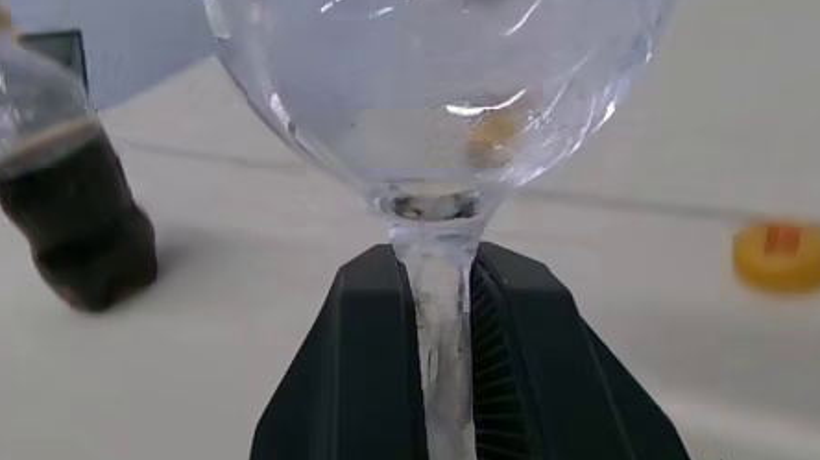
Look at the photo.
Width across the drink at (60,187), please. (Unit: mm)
54 mm
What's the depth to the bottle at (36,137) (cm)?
The bottle at (36,137) sits about 34.3 cm away.
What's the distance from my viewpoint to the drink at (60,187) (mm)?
Roughly 347 mm.
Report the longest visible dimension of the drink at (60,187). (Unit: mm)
I make the drink at (60,187) about 92 mm.
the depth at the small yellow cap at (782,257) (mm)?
Around 237 mm.
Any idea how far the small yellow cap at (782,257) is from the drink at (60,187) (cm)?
Close to 30.1 cm.
